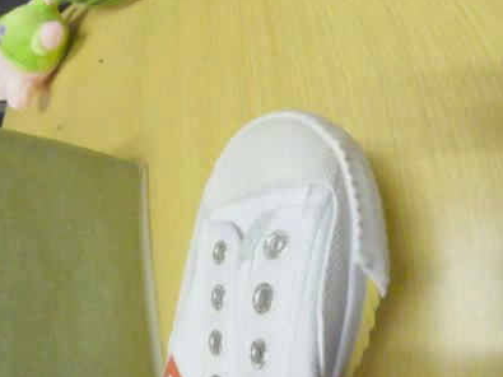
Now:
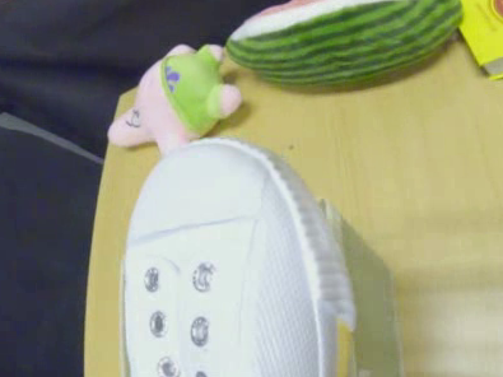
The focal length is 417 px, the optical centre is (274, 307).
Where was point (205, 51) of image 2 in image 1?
out of view
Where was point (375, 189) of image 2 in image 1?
[149, 82]
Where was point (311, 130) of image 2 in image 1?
[117, 40]
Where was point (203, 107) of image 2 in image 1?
[28, 48]
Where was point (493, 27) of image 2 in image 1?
out of view
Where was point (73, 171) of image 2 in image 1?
hidden
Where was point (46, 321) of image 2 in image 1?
out of view
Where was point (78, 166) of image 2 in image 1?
hidden
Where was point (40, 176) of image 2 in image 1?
out of view
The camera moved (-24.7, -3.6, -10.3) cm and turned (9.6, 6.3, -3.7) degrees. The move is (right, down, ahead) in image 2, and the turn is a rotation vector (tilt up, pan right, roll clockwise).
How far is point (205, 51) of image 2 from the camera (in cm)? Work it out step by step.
Match in image 1: out of view, so can't triangulate
Depth by eye ≈ 49.4 cm
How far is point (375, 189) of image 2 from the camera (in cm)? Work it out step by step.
Match in image 1: (149, 82)
Lens distortion: too large to triangulate
Depth by eye ≈ 44.0 cm
